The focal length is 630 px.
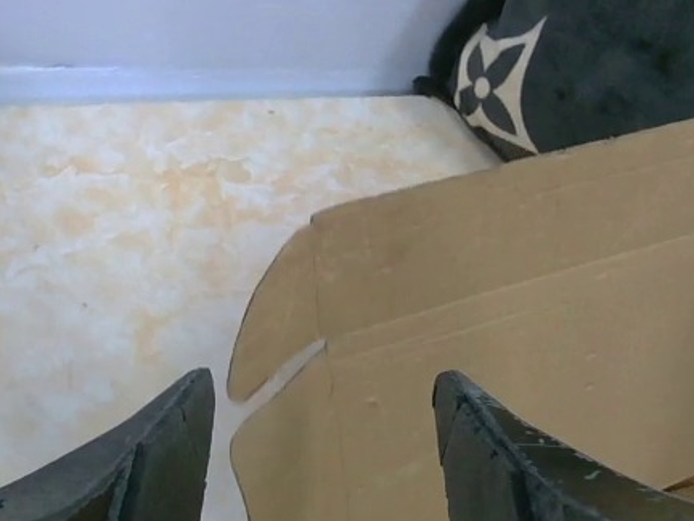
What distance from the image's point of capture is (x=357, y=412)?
27.3 cm

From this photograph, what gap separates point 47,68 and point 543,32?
0.411m

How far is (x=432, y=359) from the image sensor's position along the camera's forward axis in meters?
0.278

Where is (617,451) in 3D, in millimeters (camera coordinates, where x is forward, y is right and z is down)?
(359, 157, 110)

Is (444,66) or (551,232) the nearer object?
(551,232)

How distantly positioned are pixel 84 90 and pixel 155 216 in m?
0.138

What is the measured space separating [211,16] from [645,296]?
41.3cm

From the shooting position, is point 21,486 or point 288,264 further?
point 288,264

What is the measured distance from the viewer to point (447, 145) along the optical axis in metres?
0.633

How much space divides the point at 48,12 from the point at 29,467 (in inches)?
13.48

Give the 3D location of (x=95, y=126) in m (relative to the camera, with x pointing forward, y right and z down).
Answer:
(0.522, -0.209, -0.111)

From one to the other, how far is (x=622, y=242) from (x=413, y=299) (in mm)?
110

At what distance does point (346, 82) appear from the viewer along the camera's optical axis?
0.637m

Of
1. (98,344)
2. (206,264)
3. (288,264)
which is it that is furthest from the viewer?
(206,264)

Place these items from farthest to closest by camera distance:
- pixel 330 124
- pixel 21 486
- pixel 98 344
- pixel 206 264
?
pixel 330 124 > pixel 206 264 > pixel 98 344 > pixel 21 486

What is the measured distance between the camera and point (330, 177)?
1.861 feet

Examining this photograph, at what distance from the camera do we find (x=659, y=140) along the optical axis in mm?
279

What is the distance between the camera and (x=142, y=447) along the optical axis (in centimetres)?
9.4

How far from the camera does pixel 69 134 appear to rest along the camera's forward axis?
1.674ft

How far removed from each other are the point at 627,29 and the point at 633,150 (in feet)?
0.834

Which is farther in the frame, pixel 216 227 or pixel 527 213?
pixel 216 227

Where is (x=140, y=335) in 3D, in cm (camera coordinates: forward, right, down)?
(43.9, -14.7, 5.3)

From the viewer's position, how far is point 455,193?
24.5 centimetres
